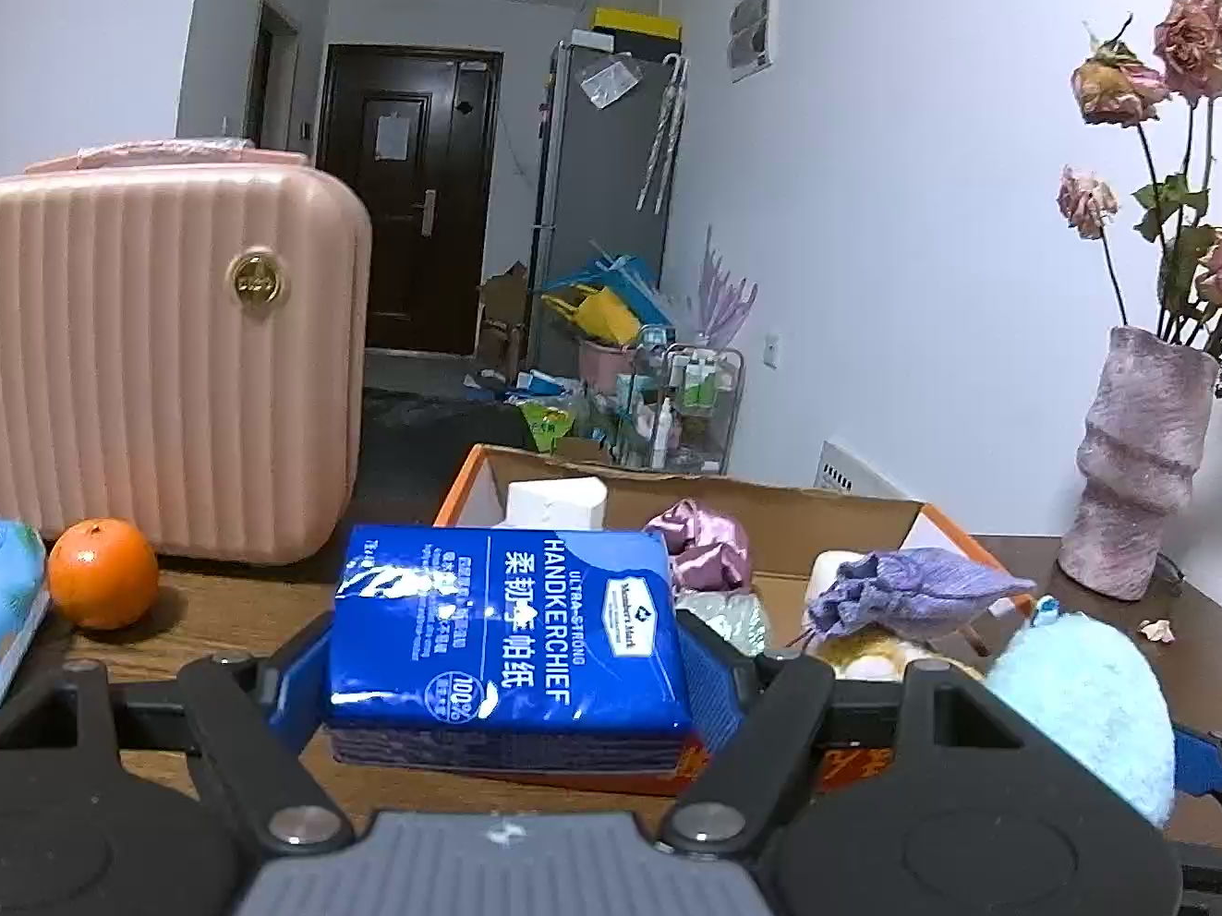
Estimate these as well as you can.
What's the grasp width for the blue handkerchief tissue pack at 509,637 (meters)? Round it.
~0.07 m
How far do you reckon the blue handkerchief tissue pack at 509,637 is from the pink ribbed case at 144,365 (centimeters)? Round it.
~29 cm
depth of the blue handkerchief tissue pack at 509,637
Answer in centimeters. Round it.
~13 cm
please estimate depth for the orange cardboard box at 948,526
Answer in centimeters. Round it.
~39 cm
